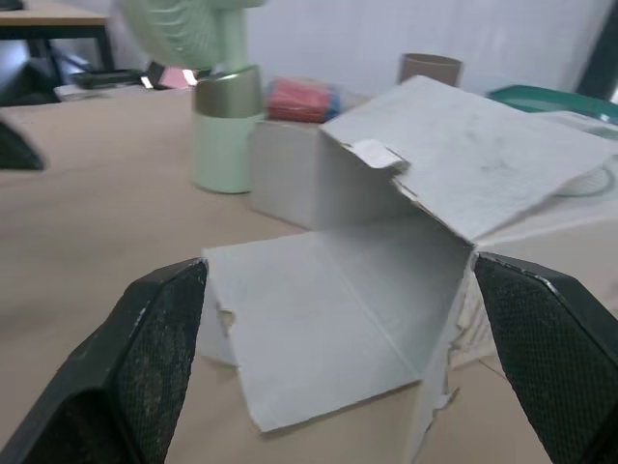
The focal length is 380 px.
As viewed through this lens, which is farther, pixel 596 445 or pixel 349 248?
pixel 349 248

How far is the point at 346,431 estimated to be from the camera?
171 millimetres

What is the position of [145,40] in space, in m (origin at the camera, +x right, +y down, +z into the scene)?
(-0.114, -0.136, 0.263)

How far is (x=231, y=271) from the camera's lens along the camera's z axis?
0.851ft

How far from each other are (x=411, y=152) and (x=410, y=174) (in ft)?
0.070

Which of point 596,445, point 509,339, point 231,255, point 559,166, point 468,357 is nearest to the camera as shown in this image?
point 596,445

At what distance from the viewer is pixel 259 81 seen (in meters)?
0.338

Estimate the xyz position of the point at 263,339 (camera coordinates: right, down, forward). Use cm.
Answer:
(-2.5, 5.8, 21.1)

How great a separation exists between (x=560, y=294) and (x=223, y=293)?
200 mm

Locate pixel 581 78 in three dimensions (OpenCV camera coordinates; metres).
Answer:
(0.398, -0.228, 0.547)

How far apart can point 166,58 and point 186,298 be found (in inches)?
9.86

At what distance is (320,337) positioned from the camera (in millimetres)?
216

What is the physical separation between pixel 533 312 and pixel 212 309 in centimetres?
18.6

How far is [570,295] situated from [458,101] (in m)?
0.194

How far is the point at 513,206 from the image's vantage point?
0.526 feet

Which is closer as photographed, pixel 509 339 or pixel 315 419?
pixel 509 339

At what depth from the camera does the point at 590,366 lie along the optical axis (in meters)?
0.061

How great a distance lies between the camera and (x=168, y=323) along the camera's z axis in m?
0.073

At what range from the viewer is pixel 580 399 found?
0.206 feet

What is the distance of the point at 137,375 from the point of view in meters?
0.062

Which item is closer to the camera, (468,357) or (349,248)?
(468,357)

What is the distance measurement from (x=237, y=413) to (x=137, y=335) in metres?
0.131

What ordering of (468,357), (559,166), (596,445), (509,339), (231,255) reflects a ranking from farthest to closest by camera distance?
(231,255) > (468,357) > (559,166) > (509,339) > (596,445)
